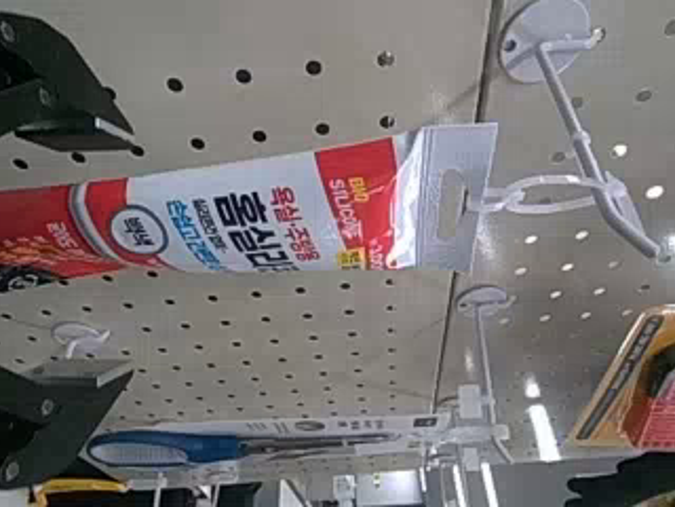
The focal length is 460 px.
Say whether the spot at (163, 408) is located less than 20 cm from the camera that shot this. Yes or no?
No.
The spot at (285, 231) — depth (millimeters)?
Roughly 120 mm.
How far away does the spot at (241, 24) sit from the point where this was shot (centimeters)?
Roughly 17.1 cm.
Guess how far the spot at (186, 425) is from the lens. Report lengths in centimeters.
Roughly 24.6 cm.
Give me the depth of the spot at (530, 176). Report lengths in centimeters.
Roughly 22.9 cm.
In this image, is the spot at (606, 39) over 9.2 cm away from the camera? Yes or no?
Yes.
